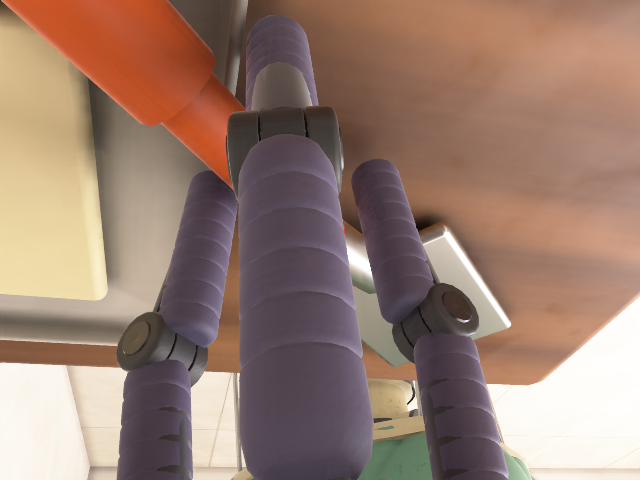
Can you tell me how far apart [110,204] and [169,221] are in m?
0.02

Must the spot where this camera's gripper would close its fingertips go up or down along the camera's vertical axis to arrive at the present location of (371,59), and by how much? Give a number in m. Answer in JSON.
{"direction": "up", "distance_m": 0.029}

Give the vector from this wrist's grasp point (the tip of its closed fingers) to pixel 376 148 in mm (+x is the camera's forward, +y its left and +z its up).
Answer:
(25, -25, 10)

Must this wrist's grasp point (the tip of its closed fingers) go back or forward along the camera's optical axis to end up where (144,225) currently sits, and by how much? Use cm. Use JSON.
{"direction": "forward", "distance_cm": 3.8}

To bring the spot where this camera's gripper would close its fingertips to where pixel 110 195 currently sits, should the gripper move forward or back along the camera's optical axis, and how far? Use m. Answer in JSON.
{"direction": "forward", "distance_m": 0.027}

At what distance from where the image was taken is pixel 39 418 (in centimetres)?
151.7

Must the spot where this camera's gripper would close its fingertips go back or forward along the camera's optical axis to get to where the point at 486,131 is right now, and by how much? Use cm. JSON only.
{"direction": "forward", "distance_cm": 2.3}

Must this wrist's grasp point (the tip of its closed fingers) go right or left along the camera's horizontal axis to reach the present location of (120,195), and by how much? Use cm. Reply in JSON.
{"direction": "left", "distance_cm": 5.3}

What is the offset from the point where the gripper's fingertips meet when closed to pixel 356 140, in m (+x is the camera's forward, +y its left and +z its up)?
(0.022, -0.019, 0.012)

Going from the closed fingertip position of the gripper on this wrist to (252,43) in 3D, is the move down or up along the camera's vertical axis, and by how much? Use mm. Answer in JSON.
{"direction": "up", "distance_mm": 23}

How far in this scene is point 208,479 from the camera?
2.57 m

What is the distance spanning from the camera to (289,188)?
0.212 ft

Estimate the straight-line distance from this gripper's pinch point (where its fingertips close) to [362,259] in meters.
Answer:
0.04

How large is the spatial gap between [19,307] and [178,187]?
9.0 cm

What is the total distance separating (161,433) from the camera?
3.90 inches

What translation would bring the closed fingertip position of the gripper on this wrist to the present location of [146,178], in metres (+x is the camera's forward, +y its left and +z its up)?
(0.023, 0.044, 0.001)

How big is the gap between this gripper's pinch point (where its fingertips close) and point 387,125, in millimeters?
37

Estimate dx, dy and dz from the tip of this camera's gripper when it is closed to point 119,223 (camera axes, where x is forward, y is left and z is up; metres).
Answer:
(0.036, 0.057, -0.012)

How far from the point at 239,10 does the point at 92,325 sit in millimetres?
145

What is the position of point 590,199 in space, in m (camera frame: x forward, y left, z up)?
(0.180, -0.093, 0.014)
